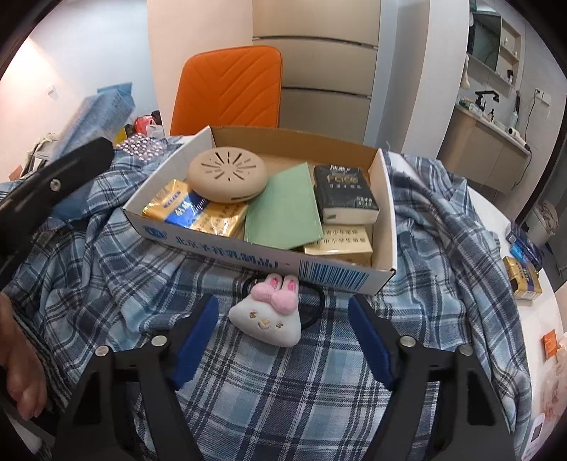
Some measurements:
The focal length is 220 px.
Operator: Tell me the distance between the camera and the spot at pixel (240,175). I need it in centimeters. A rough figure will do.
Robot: 20
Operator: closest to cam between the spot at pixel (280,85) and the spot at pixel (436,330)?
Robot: spot at pixel (436,330)
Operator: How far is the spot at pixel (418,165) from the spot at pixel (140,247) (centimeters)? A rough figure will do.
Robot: 41
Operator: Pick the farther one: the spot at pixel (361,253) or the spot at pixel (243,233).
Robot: spot at pixel (243,233)
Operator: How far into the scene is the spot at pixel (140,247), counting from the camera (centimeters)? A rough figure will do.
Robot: 19
